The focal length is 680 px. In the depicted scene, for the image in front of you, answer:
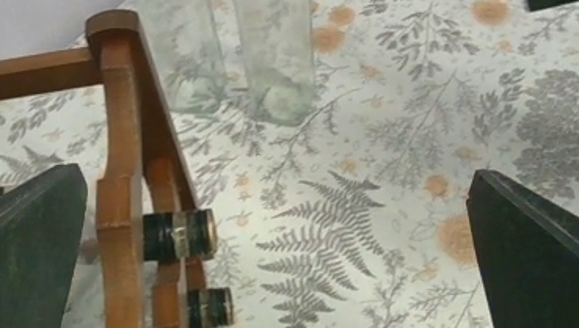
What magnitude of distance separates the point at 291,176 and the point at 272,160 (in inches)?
1.01

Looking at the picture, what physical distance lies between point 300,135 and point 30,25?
1.017ft

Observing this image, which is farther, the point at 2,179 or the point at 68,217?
the point at 2,179

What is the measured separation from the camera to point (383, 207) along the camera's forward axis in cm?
59.2

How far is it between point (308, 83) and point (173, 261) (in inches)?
10.15

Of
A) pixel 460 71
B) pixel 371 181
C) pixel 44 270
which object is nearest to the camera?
pixel 44 270

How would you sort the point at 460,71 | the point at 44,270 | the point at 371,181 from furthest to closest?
the point at 460,71
the point at 371,181
the point at 44,270

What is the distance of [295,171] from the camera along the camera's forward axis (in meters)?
0.620

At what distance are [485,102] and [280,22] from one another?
229mm

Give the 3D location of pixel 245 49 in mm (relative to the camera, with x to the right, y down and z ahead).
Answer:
(-38, -101, 582)

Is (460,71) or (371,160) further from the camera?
(460,71)

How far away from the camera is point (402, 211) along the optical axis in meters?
0.589

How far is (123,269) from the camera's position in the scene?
299mm

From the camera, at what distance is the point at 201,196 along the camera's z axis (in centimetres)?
61.3

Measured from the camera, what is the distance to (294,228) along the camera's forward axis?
0.588 meters

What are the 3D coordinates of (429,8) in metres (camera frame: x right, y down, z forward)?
(0.154, -0.172, 0.730)

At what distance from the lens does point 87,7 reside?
746 millimetres

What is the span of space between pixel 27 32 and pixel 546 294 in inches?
27.03

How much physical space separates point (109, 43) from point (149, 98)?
1.93 inches

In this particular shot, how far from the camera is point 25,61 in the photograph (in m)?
0.376

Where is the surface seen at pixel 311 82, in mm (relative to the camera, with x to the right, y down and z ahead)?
(21, -78, 631)

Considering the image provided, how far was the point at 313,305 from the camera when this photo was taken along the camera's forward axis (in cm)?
54.7

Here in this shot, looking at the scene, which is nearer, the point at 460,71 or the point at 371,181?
the point at 371,181
